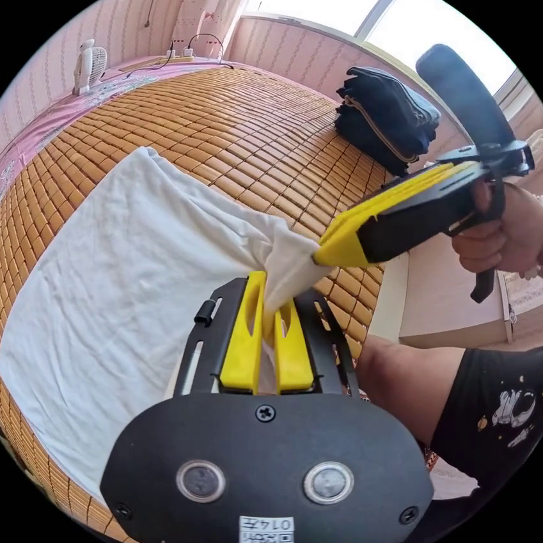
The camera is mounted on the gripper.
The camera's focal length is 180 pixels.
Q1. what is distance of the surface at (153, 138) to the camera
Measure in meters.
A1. 0.194 meters

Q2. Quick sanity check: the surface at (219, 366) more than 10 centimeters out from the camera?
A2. No

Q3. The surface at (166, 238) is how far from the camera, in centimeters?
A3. 16.0 centimeters

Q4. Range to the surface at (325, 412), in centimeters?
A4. 4.5 centimeters

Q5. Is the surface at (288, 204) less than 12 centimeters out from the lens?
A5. No

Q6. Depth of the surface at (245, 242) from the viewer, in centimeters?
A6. 17.6 centimeters

